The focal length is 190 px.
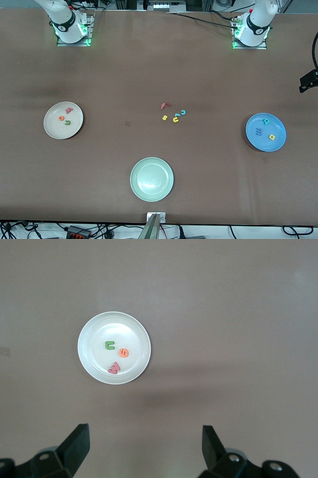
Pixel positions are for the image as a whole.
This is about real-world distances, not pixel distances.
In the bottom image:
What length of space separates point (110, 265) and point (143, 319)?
6.65 inches

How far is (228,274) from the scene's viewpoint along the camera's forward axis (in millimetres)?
518

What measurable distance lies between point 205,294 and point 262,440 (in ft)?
1.544

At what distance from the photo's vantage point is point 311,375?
56.0cm

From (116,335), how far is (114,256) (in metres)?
0.209

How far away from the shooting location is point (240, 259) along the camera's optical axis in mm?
513

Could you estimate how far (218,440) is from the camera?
4.87 inches

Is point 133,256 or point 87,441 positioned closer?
point 87,441

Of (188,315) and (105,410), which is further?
(105,410)

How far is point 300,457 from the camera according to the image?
23.49 inches

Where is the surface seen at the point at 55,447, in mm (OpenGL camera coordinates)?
(-323, -271, -587)

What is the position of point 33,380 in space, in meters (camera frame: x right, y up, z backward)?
(-0.372, -0.061, -0.557)

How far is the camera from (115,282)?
51.9 cm

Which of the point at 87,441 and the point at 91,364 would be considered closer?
the point at 87,441

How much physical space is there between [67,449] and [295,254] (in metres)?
0.667

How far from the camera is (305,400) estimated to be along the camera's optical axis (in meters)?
0.571

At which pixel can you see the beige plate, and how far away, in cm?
[99, 363], 54.4 cm

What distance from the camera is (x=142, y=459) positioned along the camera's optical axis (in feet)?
1.952
